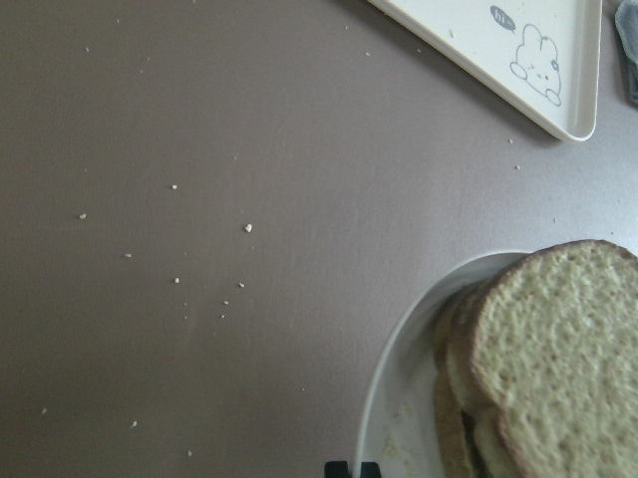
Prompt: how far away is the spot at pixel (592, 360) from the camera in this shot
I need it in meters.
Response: 0.146 meters

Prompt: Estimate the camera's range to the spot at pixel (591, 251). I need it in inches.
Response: 6.5 inches

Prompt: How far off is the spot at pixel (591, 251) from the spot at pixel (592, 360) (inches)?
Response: 1.6 inches

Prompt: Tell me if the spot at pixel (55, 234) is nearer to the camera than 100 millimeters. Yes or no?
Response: No

